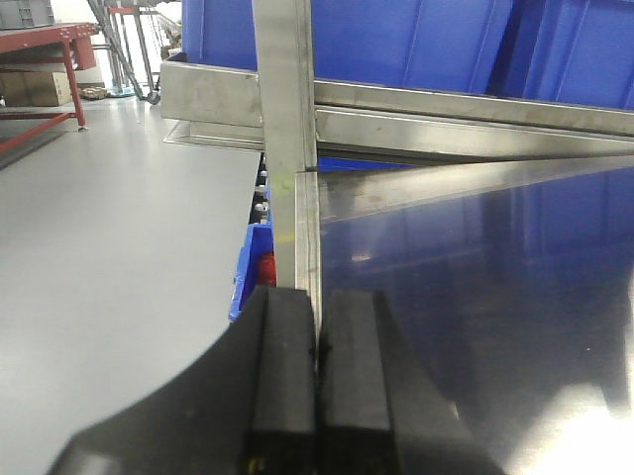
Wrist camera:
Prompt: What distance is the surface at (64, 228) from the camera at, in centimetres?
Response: Somewhere near 207.8 centimetres.

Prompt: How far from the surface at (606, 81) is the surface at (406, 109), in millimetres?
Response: ~281 millimetres

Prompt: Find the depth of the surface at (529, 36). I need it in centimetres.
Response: About 68.0 centimetres from the camera.

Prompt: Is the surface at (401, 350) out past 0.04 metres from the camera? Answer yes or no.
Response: yes

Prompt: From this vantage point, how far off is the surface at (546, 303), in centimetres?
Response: 34.7 centimetres.

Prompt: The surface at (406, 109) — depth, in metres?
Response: Depth: 0.621 metres.

